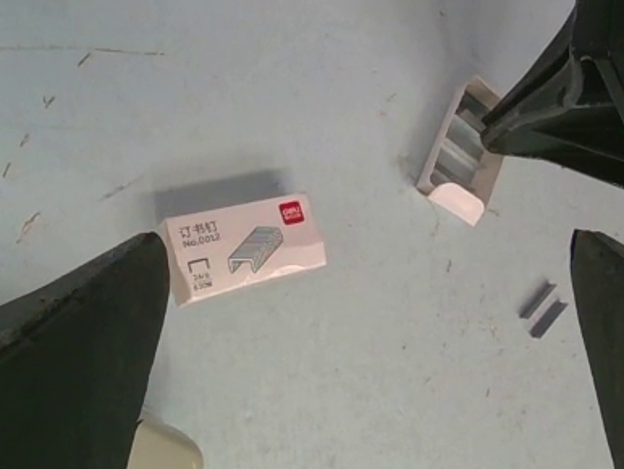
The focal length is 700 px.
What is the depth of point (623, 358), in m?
0.119
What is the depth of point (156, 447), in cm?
20.8
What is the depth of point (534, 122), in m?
0.276
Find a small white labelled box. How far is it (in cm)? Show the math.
Pixel: (241, 245)
Opposite edges: (232, 208), (253, 284)
Apparent span = sqrt((253 - 232)**2 + (284 - 208)**2) = 79 px
Actual span ~ 2.8 cm
Distance = focal length * actual span / apparent span = 700 * 2.8 / 79 = 24.8 cm
